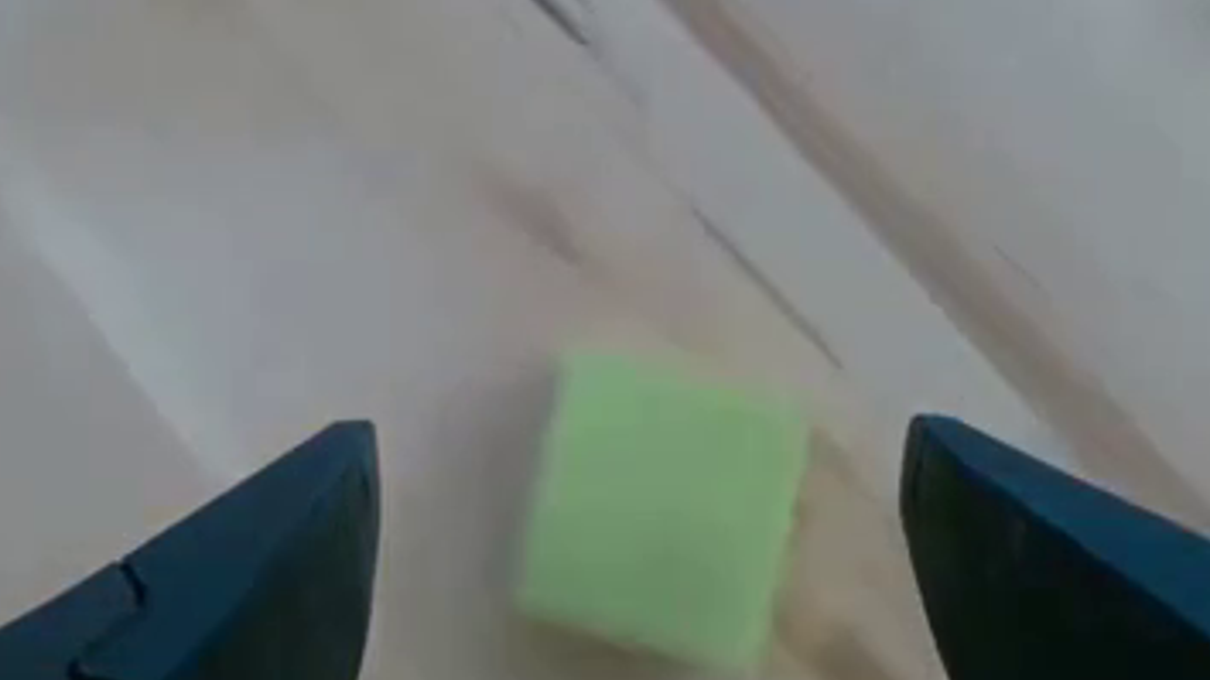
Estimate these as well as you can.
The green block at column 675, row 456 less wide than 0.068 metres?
yep
